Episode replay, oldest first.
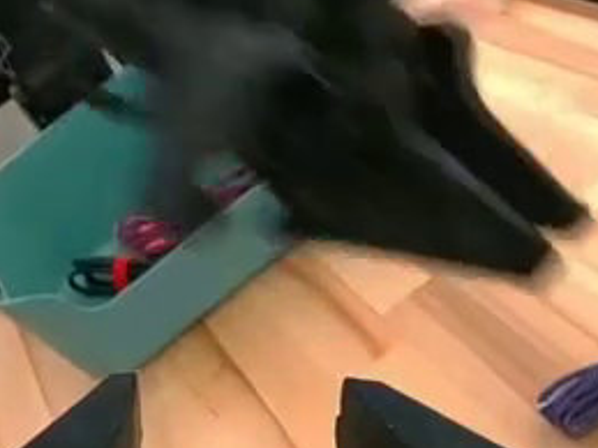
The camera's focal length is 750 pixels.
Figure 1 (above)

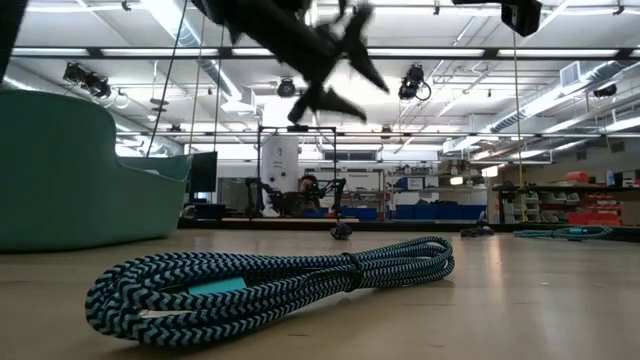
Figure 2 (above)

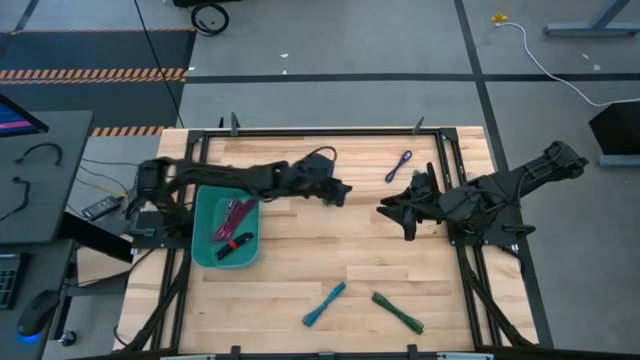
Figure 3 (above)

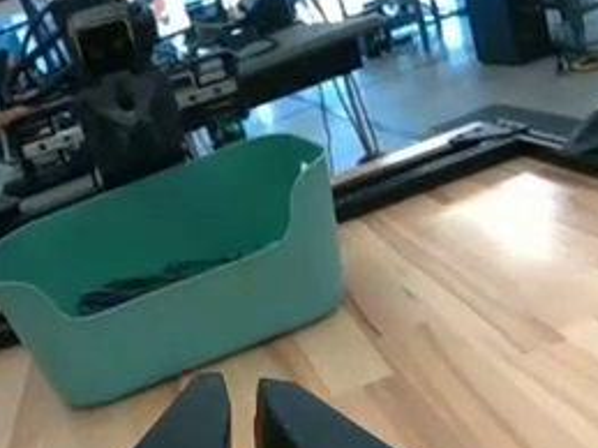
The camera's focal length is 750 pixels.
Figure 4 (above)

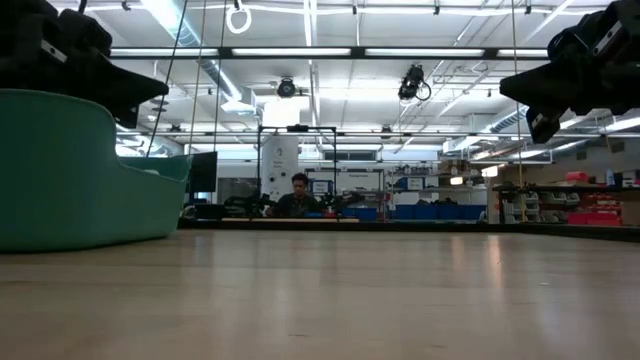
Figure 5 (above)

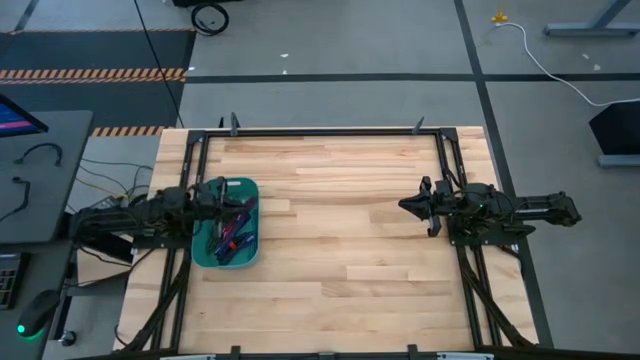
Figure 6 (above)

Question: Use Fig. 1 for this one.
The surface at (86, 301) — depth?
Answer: The depth at the surface at (86, 301) is 0.603 meters.

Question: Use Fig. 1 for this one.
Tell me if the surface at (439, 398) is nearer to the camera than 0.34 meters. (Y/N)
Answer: N

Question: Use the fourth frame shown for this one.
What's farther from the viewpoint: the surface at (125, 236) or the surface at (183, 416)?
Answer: Of the pair the surface at (125, 236) and the surface at (183, 416), the one farther out is the surface at (125, 236).

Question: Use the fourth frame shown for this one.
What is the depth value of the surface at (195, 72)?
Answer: The camera sees the surface at (195, 72) at a depth of 0.601 meters.

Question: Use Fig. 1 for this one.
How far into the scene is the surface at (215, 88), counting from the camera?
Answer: Relative to the camera, the surface at (215, 88) sits at a depth of 0.187 meters.

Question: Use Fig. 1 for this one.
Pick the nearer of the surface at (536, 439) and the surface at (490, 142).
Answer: Comparing the surface at (536, 439) and the surface at (490, 142), the smaller distance from the camera belongs to the surface at (490, 142).

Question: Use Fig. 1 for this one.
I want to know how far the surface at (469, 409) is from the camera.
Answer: Looking through the camera, the surface at (469, 409) is about 0.422 meters away.

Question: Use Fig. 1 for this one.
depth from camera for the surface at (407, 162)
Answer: The z-distance from the camera to the surface at (407, 162) is 0.216 meters.

